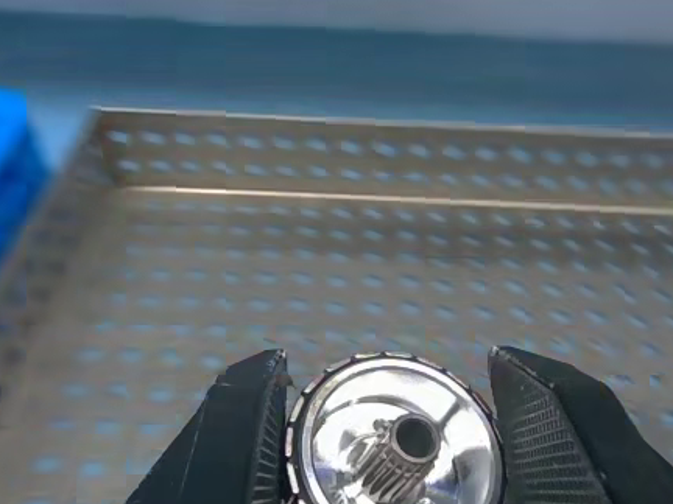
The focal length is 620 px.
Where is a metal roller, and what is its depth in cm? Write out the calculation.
Location: (393, 455)
Edges: (287, 475), (503, 475)
Apparent size = 503 - 287 = 216 px
Physical size ~ 3.2 cm
Depth = focal length * physical size / apparent size = 620 * 3.2 / 216 = 9.2 cm
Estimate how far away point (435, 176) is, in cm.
30.9
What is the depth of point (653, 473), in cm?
6.6
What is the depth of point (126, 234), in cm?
29.2
